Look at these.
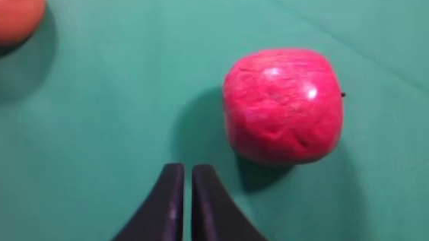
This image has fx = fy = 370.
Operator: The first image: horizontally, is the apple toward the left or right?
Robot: right
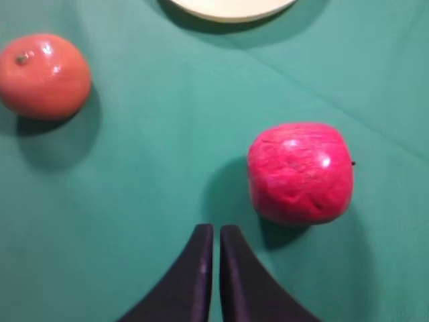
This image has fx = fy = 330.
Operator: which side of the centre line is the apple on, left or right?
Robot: right
